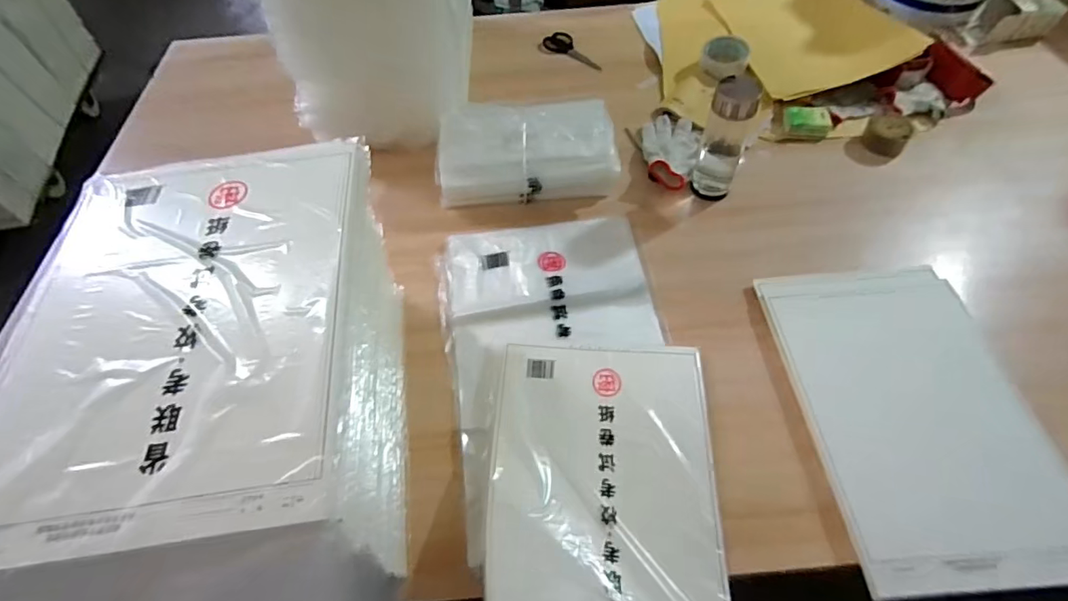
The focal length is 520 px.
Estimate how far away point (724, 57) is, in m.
1.015
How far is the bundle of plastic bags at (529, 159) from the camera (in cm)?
88.2
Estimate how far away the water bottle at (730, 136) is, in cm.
81.4
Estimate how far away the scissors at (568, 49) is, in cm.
113.5
